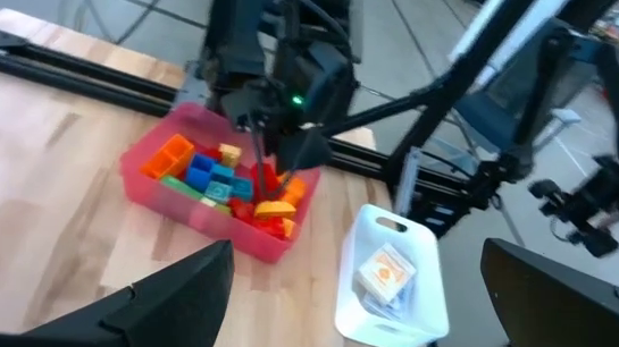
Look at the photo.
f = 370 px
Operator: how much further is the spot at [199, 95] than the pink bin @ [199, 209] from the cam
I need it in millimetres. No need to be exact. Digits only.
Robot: 207
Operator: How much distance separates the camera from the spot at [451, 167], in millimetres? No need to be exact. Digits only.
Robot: 894
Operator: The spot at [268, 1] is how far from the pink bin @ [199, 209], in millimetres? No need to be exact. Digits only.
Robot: 334
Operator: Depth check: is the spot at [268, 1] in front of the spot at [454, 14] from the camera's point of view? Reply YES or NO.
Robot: YES
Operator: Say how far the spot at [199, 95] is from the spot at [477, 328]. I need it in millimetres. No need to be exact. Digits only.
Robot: 1646
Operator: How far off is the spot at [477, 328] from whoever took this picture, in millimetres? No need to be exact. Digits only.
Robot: 1666
